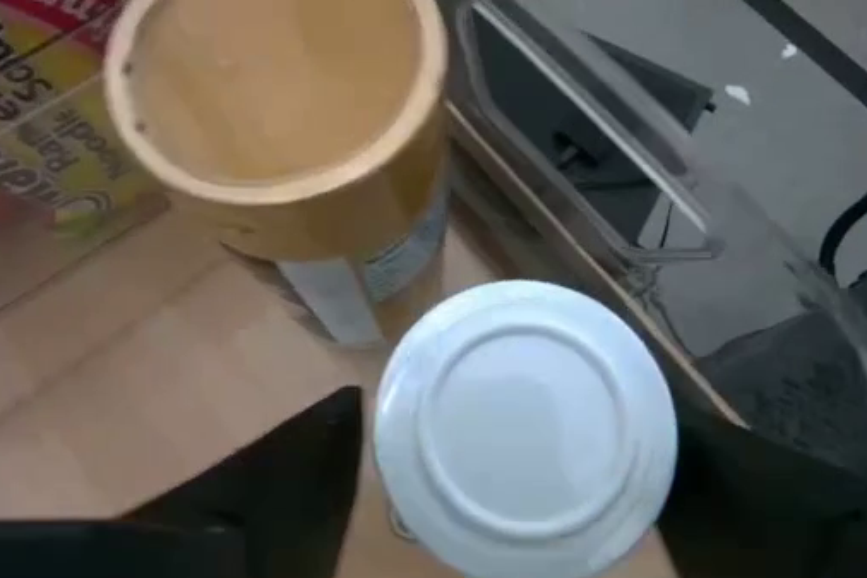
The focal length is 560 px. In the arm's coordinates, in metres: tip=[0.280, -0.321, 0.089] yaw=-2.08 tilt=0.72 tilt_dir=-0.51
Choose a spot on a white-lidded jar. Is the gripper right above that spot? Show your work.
White-lidded jar: at (526, 427)
Spot straight below the gripper: (493, 405)
Gap right in the picture ≈ 0.003 m
Gap up in the picture ≈ -0.007 m
Picture right, in the arm's axes = (cos(yaw), sin(yaw)) = (cos(-2.08), sin(-2.08)) = (-0.487, -0.873)
Picture up, in the arm's axes = (-sin(yaw), cos(yaw)) = (0.873, -0.487)
Move = gap right · picture right + gap up · picture up = 0.003 · (-0.487, -0.873) + (-0.007) · (0.873, -0.487) = (-0.008, 0.001) m
New position = tip + move = (0.280, -0.321) + (-0.008, 0.001) = (0.272, -0.320) m
Distance to move = √((-0.008)² + 0.001²) = 0.008 m
Lined up (within 0.02 m)? 0.008 < 0.02, so yes
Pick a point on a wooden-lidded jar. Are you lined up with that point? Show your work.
Wooden-lidded jar: at (281, 112)
Spot straight below the gripper: (493, 405)
Gap right in the picture ≈ -0.039 m
Gap up in the picture ≈ 0.048 m
Picture right, in the arm's axes = (cos(yaw), sin(yaw)) = (cos(-2.08), sin(-2.08)) = (-0.487, -0.873)
Picture up, in the arm's axes = (-sin(yaw), cos(yaw)) = (0.873, -0.487)
Move = gap right · picture right + gap up · picture up = -0.039 · (-0.487, -0.873) + 0.048 · (0.873, -0.487) = (0.061, 0.011) m
New position = tip + move = (0.280, -0.321) + (0.061, 0.011) = (0.341, -0.310) m
Distance to move = √(0.061² + 0.011²) = 0.062 m
Lined up (within 0.02 m)? 0.062 ≥ 0.02, so no
